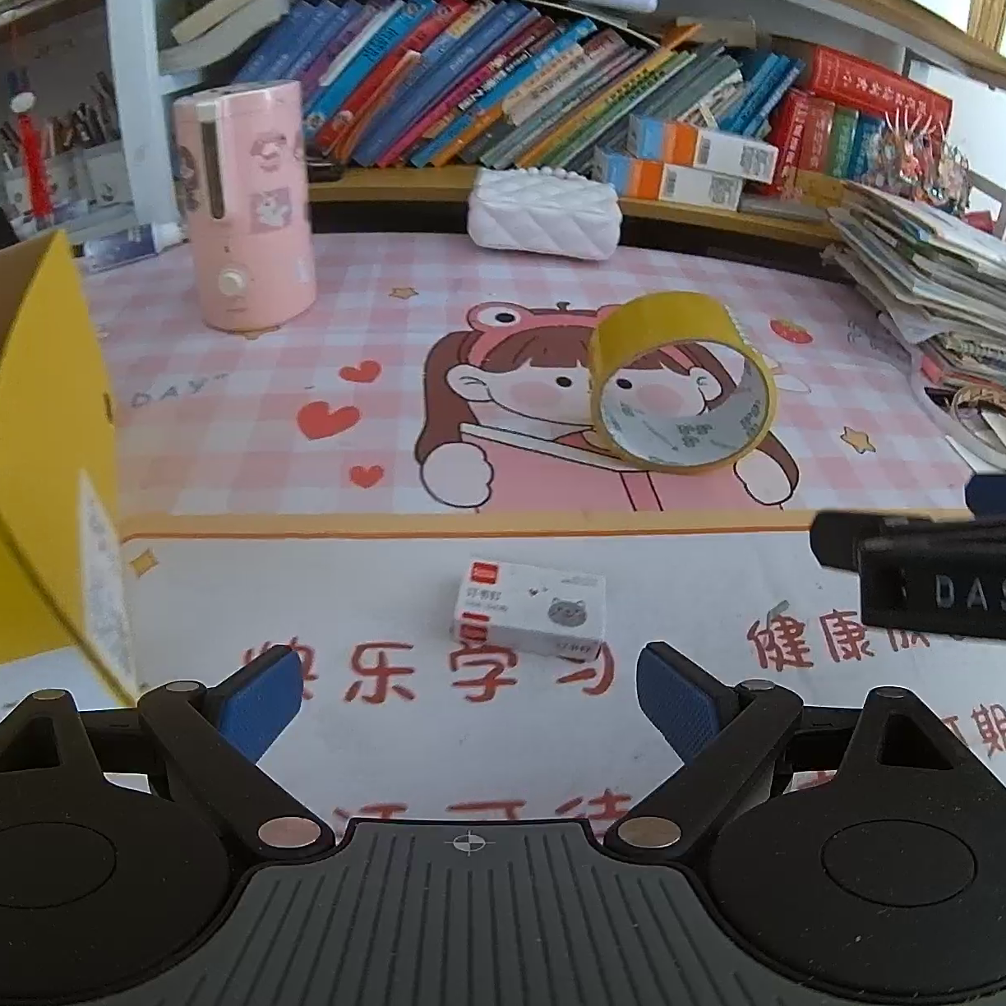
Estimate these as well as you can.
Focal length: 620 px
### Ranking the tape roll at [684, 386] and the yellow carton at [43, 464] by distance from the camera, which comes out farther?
tape roll

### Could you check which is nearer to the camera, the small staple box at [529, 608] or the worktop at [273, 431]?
small staple box

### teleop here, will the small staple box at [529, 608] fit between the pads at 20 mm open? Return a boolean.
false

